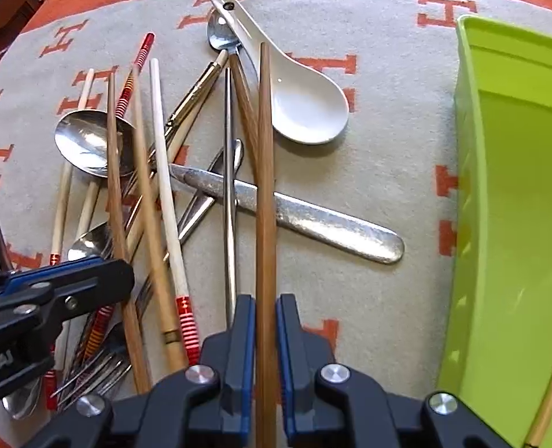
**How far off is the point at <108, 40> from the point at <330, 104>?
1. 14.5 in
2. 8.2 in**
2

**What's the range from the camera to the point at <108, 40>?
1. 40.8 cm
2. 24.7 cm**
2

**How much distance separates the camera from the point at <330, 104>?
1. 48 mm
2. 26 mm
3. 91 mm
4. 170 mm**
4

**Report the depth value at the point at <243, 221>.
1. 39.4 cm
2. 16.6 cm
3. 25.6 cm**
2

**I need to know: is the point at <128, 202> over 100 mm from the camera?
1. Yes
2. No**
1

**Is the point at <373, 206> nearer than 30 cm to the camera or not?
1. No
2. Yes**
2

